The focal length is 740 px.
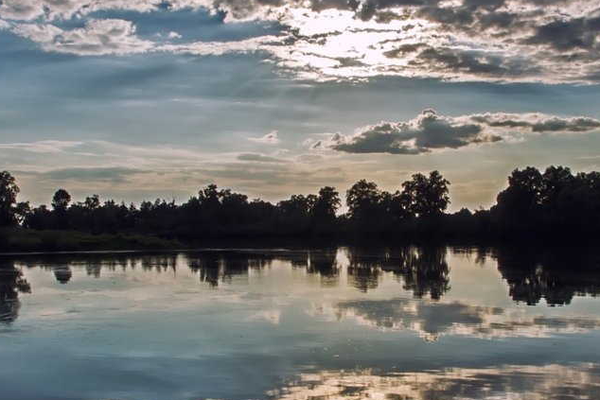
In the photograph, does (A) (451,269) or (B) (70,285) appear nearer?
(B) (70,285)

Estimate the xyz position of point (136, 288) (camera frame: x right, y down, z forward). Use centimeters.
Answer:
(-813, 446, 3679)

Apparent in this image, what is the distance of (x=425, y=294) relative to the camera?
32.0 metres

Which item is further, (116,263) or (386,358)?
(116,263)

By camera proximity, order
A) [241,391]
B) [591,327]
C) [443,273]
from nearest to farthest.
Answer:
[241,391]
[591,327]
[443,273]

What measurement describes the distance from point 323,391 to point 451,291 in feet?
66.3

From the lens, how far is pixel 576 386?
1435cm

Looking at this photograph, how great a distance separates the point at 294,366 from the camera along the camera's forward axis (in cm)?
1675

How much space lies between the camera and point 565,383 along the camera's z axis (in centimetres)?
1462

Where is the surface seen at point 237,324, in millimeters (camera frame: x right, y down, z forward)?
(-2019, 4024, 23560)

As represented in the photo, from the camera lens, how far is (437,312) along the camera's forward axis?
1009 inches

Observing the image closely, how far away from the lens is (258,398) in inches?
546

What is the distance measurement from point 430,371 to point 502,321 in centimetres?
825

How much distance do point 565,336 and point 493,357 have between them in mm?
4193

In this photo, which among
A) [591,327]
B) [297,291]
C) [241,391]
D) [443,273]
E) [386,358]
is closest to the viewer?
[241,391]

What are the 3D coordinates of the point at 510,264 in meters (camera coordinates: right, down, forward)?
(15.83, 4.85, 54.62)

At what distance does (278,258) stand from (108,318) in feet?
132

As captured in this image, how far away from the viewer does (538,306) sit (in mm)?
27285

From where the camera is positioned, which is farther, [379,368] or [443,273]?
[443,273]

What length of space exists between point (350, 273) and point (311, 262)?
43.4 ft

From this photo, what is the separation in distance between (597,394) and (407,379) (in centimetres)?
372

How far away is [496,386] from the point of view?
47.2 ft

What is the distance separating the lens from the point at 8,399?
47.1ft
